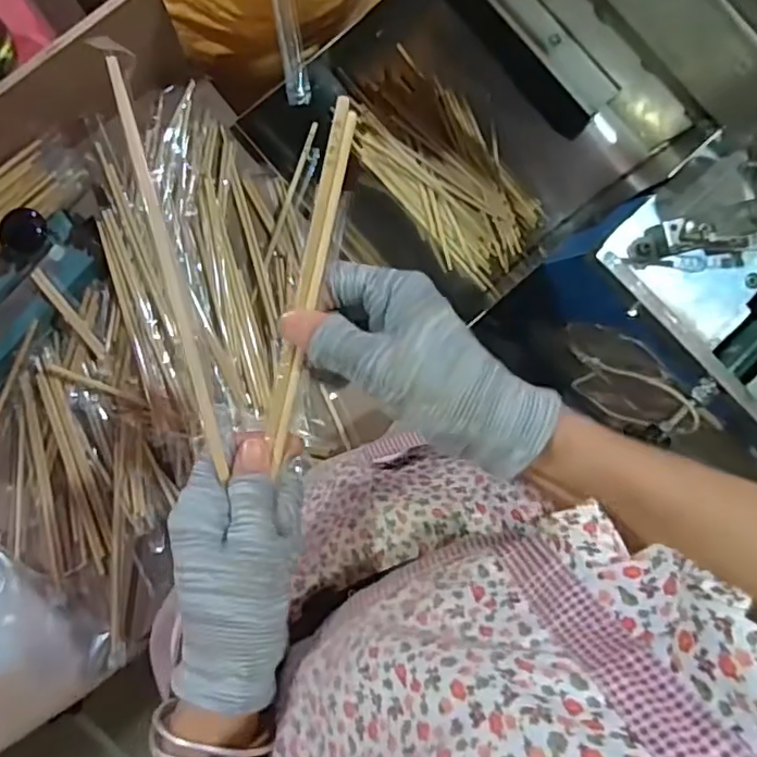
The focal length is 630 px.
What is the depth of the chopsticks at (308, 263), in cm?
32.2
